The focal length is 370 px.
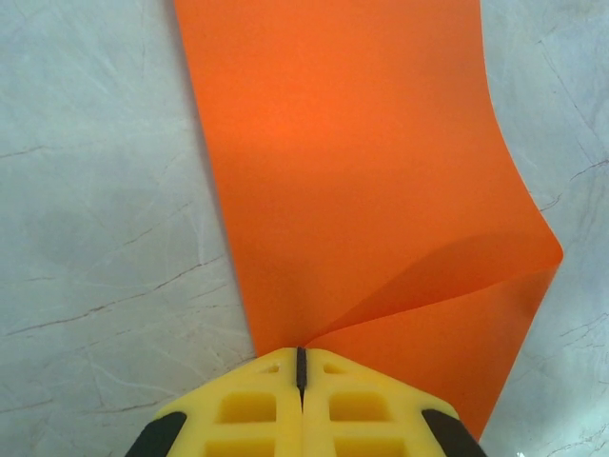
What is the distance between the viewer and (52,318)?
75 mm

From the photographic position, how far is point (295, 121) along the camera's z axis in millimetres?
96

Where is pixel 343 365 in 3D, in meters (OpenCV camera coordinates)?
(0.009, 0.029, 0.080)

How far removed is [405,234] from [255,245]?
0.046 metres

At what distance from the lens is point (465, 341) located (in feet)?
0.389

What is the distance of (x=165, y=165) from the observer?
0.084m

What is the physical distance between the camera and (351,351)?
10.2 cm

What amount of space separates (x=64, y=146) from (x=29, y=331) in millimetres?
38

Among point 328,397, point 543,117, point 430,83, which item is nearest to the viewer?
point 328,397

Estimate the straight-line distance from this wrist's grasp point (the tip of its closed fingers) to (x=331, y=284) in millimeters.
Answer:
23

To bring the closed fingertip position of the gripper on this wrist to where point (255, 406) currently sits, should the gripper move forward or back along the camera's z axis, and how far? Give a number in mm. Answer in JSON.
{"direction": "back", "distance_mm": 22}

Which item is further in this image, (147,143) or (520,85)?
(520,85)

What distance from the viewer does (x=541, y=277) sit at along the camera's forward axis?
0.443 ft

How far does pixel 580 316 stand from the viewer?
0.472 feet

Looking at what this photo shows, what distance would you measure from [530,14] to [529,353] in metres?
0.123

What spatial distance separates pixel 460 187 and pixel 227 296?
8.0 centimetres

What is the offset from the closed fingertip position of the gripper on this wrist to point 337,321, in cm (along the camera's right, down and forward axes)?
(0.9, -1.1, 0.8)

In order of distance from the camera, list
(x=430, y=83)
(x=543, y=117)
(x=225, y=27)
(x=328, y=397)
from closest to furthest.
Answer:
(x=328, y=397) → (x=225, y=27) → (x=430, y=83) → (x=543, y=117)

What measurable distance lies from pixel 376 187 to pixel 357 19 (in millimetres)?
47

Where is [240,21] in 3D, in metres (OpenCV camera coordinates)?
(-0.014, -0.051, 0.090)

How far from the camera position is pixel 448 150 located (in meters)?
0.117

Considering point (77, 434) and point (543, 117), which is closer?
point (77, 434)

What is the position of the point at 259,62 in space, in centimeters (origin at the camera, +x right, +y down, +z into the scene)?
(-1.0, -4.1, 9.2)

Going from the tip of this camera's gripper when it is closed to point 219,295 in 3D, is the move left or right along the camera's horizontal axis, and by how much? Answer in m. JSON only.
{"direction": "left", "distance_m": 0.020}

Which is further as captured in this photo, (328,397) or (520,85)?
(520,85)

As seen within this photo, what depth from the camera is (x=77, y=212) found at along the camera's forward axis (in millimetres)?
77
